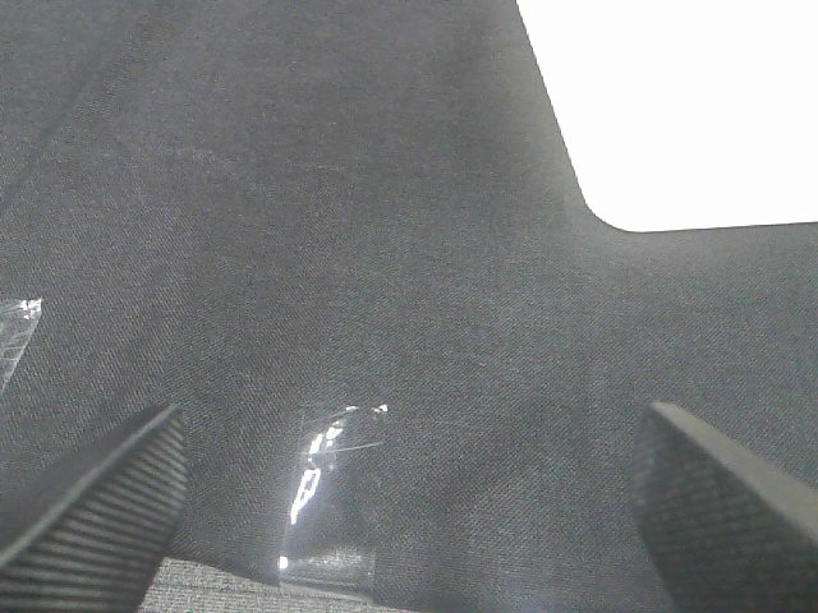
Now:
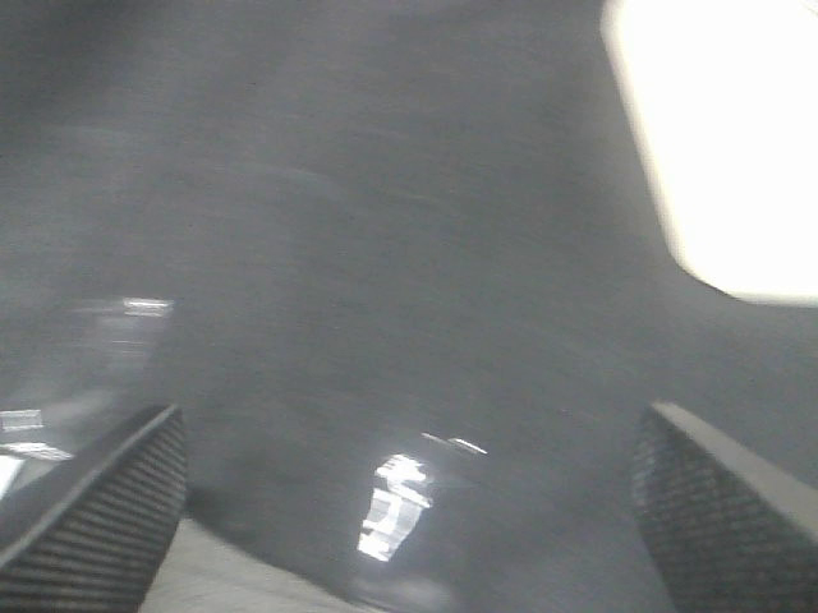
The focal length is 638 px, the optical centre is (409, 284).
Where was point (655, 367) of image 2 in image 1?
[566, 311]
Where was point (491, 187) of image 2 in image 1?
[394, 151]
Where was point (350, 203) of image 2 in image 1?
[249, 180]
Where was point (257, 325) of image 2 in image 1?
[156, 313]
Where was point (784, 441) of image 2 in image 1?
[694, 368]
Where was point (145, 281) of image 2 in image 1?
[30, 281]
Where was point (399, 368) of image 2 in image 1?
[310, 341]
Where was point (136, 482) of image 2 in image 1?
on the gripper
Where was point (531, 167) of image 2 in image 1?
[432, 128]
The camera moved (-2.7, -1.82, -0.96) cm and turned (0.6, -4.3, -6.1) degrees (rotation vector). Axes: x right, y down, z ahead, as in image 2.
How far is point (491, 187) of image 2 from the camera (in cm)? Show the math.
Same point in image 1: (394, 151)
Lens distortion: small
Corrected for the turn = (394, 151) rotated by (-0.6, 4.3, 6.1) degrees = (456, 159)
Parallax in x = 456 - 491 = -35 px
Pixels from centre = 456 - 409 = 47 px
Depth = (focal length × move right - pixels from centre × move ahead) / parallax = (638 × (-2.7) - 47 × (-0.96)) / (-35) = (-1722.6 - (-45.12)) / (-35) = -1677.48 / (-35) = 47.9 cm
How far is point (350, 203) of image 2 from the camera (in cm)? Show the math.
Same point in image 1: (249, 180)
Lens distortion: small
Corrected for the turn = (249, 180) rotated by (-0.6, 4.3, 6.1) degrees = (311, 175)
Parallax in x = 311 - 350 = -39 px
Pixels from centre = 311 - 409 = -98 px
Depth = (focal length × move right - pixels from centre × move ahead) / parallax = (638 × (-2.7) - (-98) × (-0.96)) / (-39) = (-1722.6 - 94.08) / (-39) = -1816.68 / (-39) = 46.6 cm
